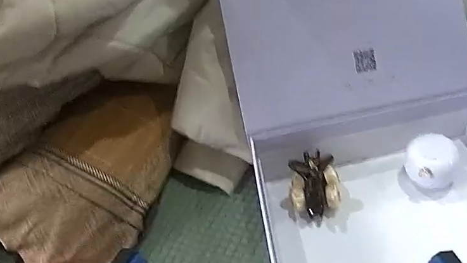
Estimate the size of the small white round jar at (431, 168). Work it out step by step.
Physical size ≈ 5.2 cm
Endpoints: (431, 133), (431, 193)
Size in the image = 193 - 133 = 60 px
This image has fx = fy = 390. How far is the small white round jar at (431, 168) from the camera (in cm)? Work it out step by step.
Distance = focal length · physical size / size in the image = 390 · 5.2 / 60 = 33.8 cm
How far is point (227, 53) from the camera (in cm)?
32.6
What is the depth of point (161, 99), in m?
0.38
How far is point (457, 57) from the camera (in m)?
0.33
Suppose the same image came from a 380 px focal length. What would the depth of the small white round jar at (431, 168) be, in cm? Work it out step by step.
Distance = focal length · physical size / size in the image = 380 · 5.2 / 60 = 32.9 cm
